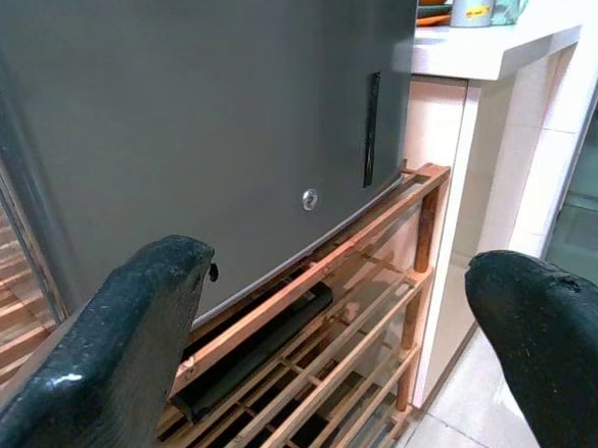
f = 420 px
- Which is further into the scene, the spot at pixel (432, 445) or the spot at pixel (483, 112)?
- the spot at pixel (432, 445)
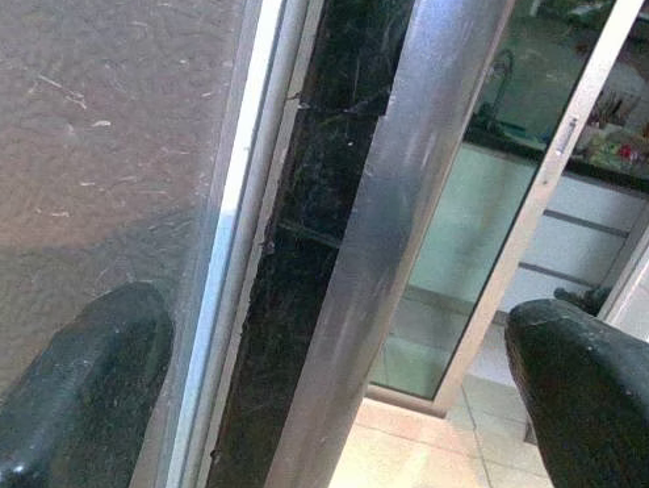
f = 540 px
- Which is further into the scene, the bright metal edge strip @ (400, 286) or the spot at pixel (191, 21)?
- the bright metal edge strip @ (400, 286)
